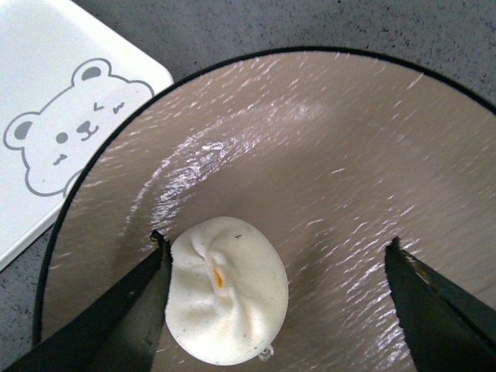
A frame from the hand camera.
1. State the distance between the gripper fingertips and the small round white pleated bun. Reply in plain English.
Approximately 0.028 m.
